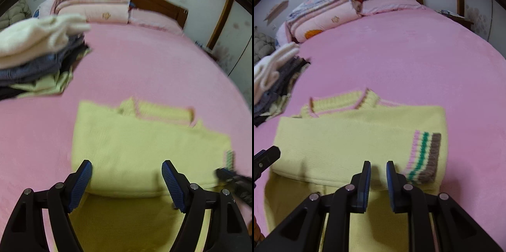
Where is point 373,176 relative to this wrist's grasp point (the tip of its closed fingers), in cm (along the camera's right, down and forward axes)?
(-0.6, 1.4, 0.3)

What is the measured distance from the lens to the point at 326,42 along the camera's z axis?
486 millimetres

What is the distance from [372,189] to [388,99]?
0.440ft

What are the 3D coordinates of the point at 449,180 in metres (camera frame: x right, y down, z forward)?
(0.083, 0.064, 0.114)

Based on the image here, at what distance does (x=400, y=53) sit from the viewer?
0.258 metres

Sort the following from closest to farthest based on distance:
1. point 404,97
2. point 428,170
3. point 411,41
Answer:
point 428,170 < point 404,97 < point 411,41

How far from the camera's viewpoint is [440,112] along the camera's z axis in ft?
0.498

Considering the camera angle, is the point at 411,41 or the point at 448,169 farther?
the point at 411,41

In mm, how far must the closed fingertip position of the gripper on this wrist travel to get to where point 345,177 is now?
46

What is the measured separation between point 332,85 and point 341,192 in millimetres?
241

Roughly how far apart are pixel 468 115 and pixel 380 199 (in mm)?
174

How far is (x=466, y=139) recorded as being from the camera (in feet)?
0.430

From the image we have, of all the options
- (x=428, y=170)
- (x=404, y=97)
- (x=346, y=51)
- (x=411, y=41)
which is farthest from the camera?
(x=346, y=51)

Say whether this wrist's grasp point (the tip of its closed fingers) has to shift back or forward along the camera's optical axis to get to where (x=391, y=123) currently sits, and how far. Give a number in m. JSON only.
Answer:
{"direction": "forward", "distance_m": 0.030}

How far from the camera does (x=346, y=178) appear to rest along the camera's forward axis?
0.431ft

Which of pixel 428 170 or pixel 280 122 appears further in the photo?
pixel 280 122

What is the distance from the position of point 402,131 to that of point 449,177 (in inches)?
3.29

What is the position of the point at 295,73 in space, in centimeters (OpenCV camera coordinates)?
(-29.7, -19.2, 31.6)

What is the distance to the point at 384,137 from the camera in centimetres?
15.0

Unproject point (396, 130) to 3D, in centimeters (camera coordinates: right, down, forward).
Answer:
(2.1, 0.5, 15.2)

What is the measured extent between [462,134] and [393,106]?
0.109 m

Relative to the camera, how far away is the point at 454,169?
11.8cm

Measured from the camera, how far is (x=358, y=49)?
1.047 ft

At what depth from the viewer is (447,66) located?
209mm

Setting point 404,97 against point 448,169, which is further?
point 404,97

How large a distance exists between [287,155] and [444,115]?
262 mm

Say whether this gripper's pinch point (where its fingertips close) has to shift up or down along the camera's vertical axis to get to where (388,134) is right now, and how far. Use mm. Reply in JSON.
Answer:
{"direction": "up", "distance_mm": 34}
